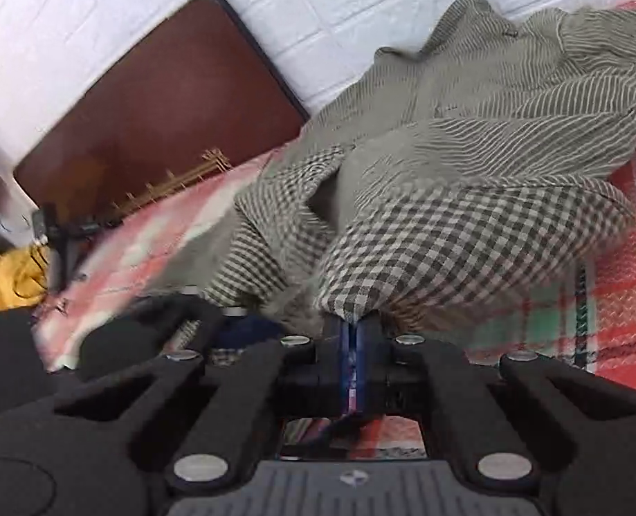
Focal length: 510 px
Can you estimate how far the dark brown headboard at (161, 105) is from the point at (207, 34)? (in cm)
My estimate is 17.7 centimeters.

Under 60 centimeters from the camera, the point at (26, 160)?
no

